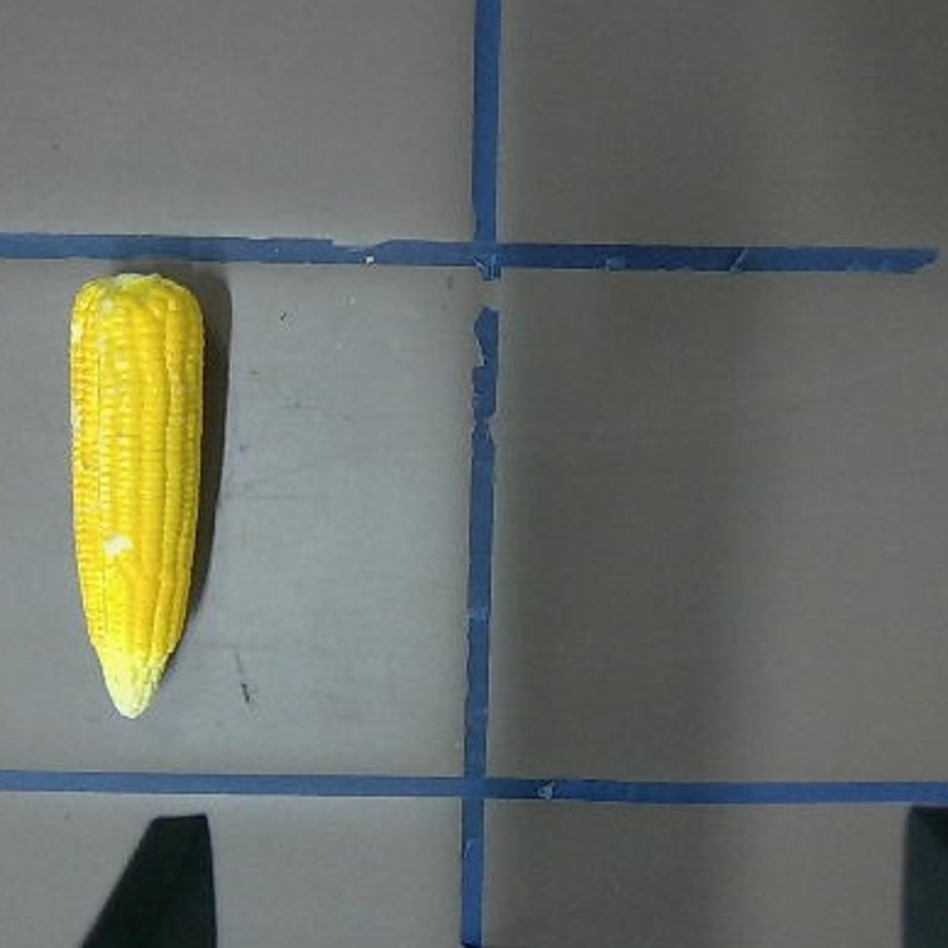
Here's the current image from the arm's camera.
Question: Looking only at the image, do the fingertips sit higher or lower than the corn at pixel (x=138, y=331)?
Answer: Lower.

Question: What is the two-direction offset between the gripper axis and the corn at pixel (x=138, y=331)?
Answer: 13.5 cm to the left, then 6.5 cm up.

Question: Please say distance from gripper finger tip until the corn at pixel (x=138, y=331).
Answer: 31.0 cm.

